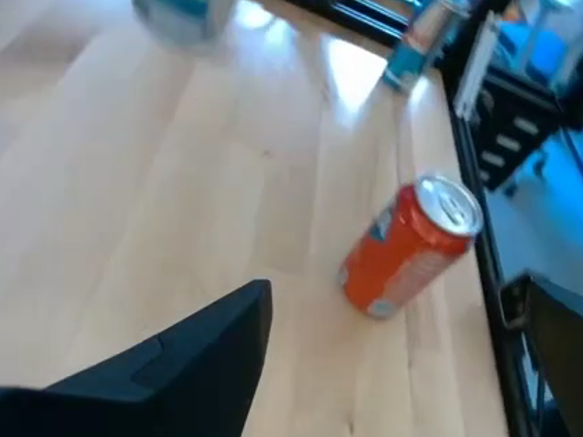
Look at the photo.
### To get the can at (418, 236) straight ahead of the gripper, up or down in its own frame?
down

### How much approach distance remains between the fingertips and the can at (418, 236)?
7.1in

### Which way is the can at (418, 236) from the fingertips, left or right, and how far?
1.2in to the right

